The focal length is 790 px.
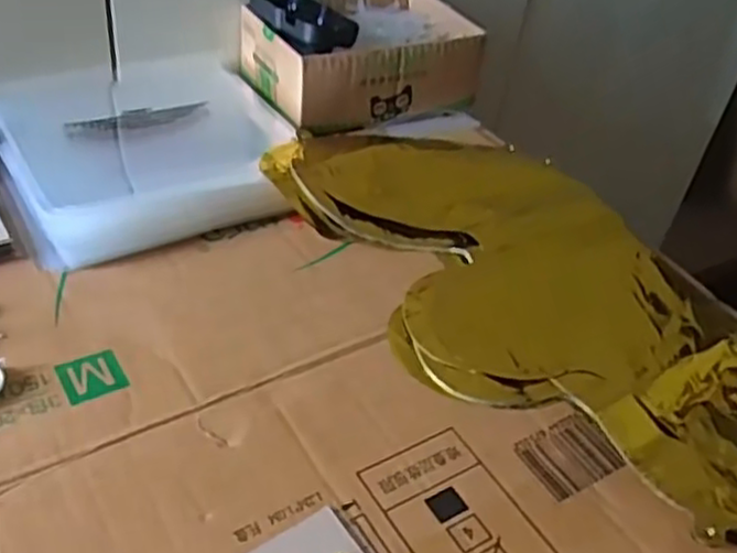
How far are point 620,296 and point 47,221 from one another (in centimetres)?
38.6

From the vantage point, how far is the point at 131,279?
1.667ft

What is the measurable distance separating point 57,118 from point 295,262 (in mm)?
238

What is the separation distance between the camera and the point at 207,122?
0.652 metres

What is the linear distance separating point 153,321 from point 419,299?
171 millimetres

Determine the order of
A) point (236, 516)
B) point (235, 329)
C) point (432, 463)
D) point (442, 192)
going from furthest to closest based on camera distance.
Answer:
point (442, 192), point (235, 329), point (432, 463), point (236, 516)

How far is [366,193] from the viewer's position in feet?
1.924

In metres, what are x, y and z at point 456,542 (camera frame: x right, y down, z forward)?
(0.044, 0.132, 0.395)

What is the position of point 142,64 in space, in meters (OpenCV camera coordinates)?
(-0.207, -0.194, 0.713)

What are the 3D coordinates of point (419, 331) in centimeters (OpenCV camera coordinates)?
(3.1, 3.4, 49.8)

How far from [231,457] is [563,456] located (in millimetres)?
184

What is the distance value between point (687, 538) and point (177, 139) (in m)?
0.450

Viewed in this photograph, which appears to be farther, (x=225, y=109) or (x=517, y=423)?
(x=225, y=109)

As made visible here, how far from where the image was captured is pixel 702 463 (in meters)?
0.447

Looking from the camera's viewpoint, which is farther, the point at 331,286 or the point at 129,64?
the point at 129,64

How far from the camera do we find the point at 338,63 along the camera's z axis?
0.642 meters

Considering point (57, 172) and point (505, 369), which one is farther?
point (57, 172)

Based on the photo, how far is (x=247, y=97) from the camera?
710 mm

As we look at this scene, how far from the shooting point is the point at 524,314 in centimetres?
52.1

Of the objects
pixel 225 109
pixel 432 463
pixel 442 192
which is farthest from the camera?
pixel 225 109

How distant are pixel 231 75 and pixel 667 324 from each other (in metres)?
0.437

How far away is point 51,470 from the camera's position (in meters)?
0.391

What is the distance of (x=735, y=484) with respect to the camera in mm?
440
